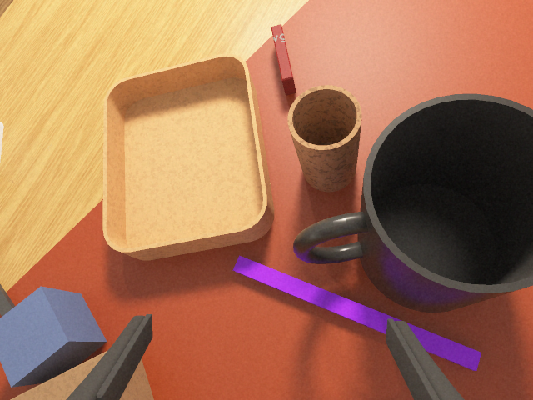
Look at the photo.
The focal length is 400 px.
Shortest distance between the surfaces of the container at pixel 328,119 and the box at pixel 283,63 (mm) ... 48
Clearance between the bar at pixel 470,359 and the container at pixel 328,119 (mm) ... 63
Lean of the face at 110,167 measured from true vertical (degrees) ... 2
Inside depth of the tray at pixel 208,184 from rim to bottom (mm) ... 26
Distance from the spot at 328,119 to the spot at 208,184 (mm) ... 100
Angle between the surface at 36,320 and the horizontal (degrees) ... 0
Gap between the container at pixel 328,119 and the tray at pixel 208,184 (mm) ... 24
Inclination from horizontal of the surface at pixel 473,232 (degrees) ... 0
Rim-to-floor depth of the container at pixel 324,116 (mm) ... 63
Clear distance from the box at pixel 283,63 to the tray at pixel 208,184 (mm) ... 22
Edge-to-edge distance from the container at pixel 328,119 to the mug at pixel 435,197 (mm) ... 19
